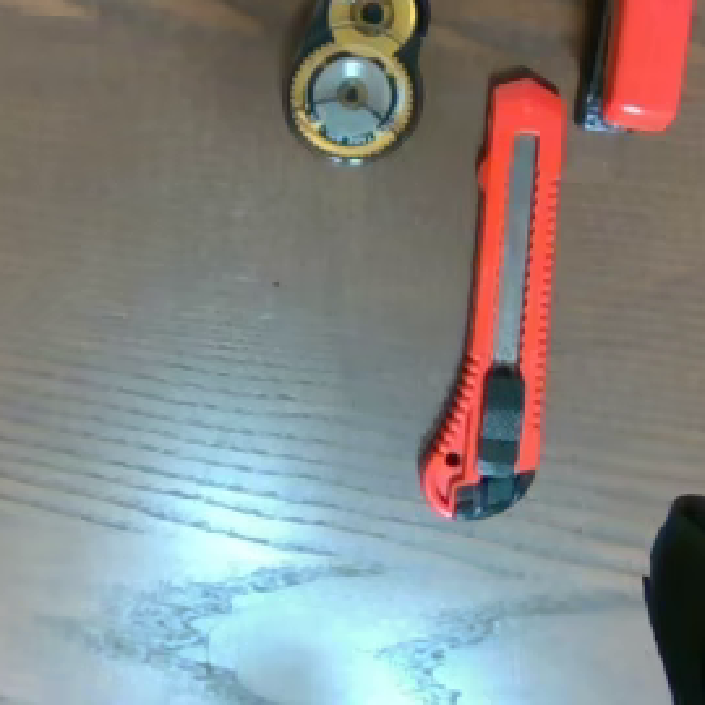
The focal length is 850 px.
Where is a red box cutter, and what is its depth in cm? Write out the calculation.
Position in the image: (484, 447)
Endpoints: (470, 518), (551, 89)
Apparent size = √((551 − 470)² + (518 − 89)²) = 437 px
True size ≈ 14.6 cm
Distance = focal length × true size / apparent size = 850 × 14.6 / 437 = 28.4 cm
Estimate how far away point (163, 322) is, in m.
0.302
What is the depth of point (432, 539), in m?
0.295
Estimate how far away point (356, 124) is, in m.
0.284
